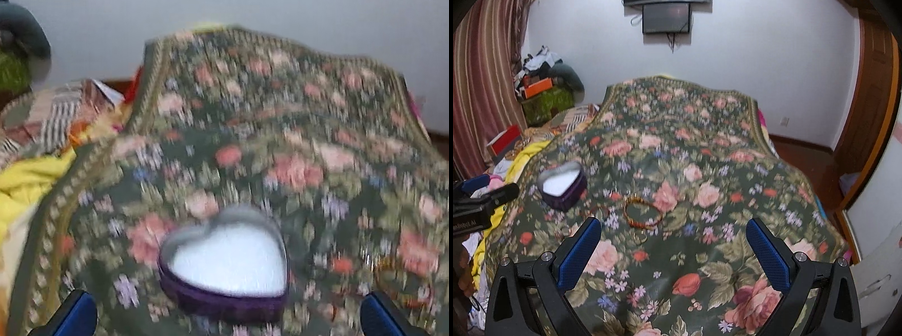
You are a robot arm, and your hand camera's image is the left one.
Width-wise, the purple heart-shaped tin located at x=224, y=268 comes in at 9.5 cm.
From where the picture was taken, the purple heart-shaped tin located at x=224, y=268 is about 23.3 cm away.
